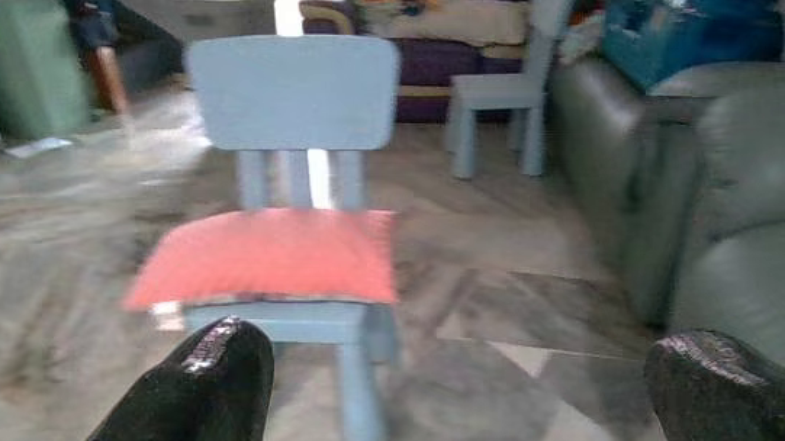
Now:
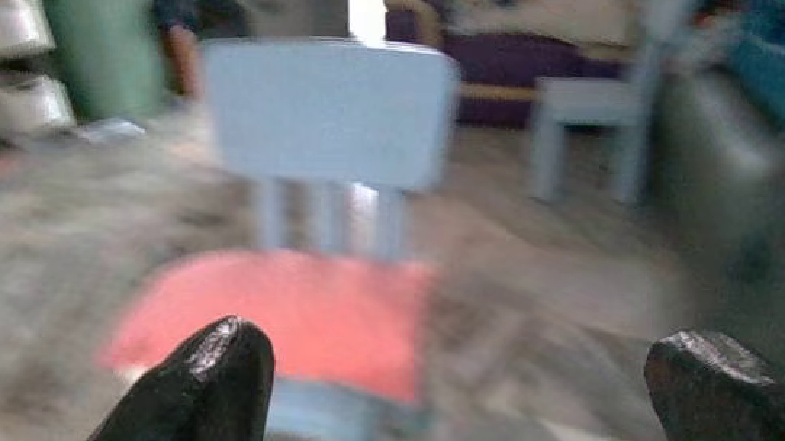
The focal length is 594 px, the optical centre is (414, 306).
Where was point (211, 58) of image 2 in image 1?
[194, 52]
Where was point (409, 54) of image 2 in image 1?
[364, 41]
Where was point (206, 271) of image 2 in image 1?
[206, 228]
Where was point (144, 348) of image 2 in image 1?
[168, 286]
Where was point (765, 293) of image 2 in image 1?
[644, 216]
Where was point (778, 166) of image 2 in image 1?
[642, 116]
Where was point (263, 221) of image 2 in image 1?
[247, 186]
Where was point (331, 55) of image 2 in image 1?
[299, 45]
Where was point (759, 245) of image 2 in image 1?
[636, 180]
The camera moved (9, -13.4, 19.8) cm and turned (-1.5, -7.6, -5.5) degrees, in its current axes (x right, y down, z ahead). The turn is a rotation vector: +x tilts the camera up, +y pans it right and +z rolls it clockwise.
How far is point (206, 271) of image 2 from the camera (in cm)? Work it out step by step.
In image 1: (206, 228)
Lens distortion: small
Without the rotation = (206, 228) rotated by (1.5, 7.6, 5.5) degrees = (299, 200)
Parallax in x = 299 - 206 = 93 px
Pixels from centre = 299 - 414 = -115 px
Depth = (focal length * move right - pixels from centre * move ahead) / parallax = (594 * 9 - (-115) * 19.8) / 93 = (5346 - (-2277)) / 93 = 7623 / 93 = 82.0 cm
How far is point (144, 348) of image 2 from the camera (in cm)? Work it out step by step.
In image 1: (168, 286)
Lens distortion: small
Without the rotation = (168, 286) rotated by (1.5, 7.6, 5.5) degrees = (259, 253)
Parallax in x = 259 - 144 = 115 px
Pixels from centre = 259 - 414 = -155 px
Depth = (focal length * move right - pixels from centre * move ahead) / parallax = (594 * 9 - (-155) * 19.8) / 115 = (5346 - (-3069)) / 115 = 8415 / 115 = 73.2 cm
